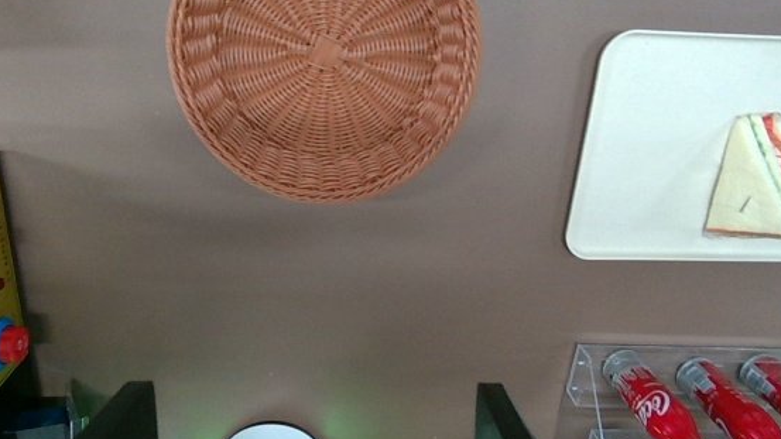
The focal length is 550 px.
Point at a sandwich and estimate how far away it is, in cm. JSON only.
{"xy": [750, 179], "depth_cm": 59.2}
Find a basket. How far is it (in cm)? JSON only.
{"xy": [209, 110], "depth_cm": 54.5}
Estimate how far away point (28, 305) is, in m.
0.656
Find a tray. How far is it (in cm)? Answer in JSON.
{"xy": [639, 153], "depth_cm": 62.4}
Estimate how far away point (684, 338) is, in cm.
72.5
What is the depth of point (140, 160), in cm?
59.7
